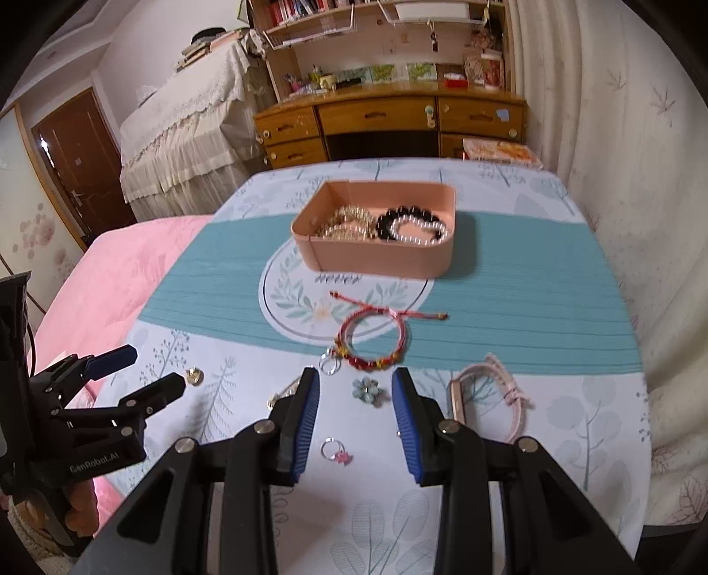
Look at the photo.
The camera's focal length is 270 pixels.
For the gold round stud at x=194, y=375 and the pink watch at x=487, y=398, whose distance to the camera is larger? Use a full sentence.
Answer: Between the gold round stud at x=194, y=375 and the pink watch at x=487, y=398, the more distant from the lens is the gold round stud.
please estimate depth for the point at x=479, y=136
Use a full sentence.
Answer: The camera is separated from the point at x=479, y=136 by 81.9 centimetres.
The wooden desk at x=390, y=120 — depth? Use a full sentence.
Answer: The wooden desk at x=390, y=120 is at a depth of 89.1 centimetres.
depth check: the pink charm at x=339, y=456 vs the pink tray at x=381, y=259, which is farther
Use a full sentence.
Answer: Measured from the camera, the farther of the pink charm at x=339, y=456 and the pink tray at x=381, y=259 is the pink tray.
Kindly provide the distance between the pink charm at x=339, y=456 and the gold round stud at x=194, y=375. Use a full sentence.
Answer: The vector from the pink charm at x=339, y=456 to the gold round stud at x=194, y=375 has a length of 17.9 centimetres.
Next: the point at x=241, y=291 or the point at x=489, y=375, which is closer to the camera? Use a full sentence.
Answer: The point at x=241, y=291 and the point at x=489, y=375 differ in depth, and the closer of them is the point at x=489, y=375.
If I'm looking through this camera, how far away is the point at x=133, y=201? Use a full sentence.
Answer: The distance from the camera to the point at x=133, y=201 is 158.7 centimetres.
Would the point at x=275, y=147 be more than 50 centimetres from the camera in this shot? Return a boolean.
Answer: true
